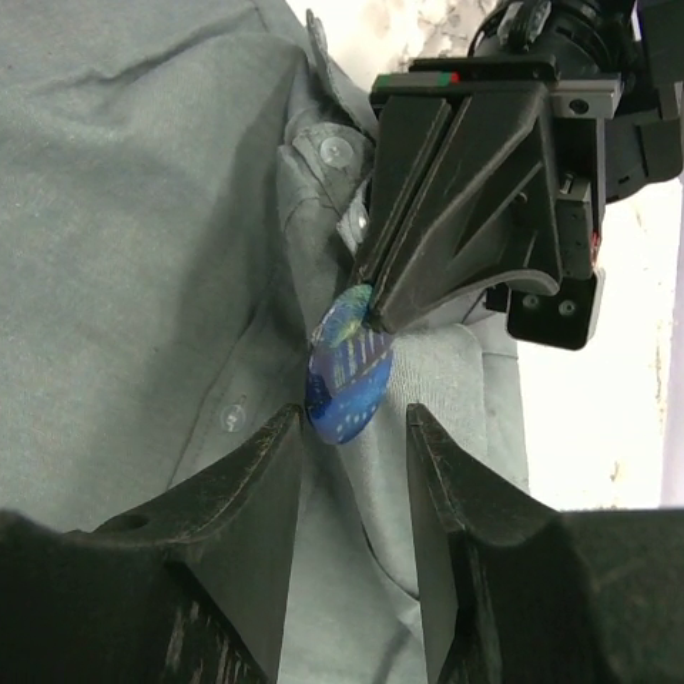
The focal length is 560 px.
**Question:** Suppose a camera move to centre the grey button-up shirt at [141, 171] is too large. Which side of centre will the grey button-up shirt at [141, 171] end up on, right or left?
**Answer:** right

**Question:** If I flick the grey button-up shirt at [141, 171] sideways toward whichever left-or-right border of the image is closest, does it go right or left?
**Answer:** left

